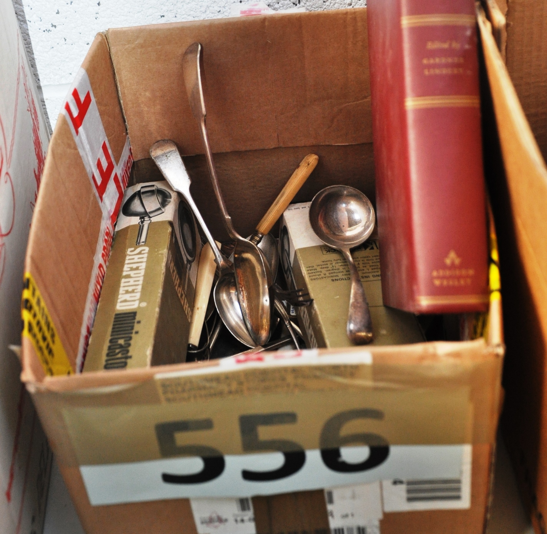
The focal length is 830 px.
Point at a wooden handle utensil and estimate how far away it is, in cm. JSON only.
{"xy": [202, 293], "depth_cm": 57.4}
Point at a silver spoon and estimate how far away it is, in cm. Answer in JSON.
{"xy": [246, 250], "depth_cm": 57.5}
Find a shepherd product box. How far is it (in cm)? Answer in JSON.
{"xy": [147, 283], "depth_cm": 50.7}
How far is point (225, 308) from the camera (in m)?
0.57
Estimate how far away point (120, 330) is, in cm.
48.1
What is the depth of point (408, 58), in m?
0.45
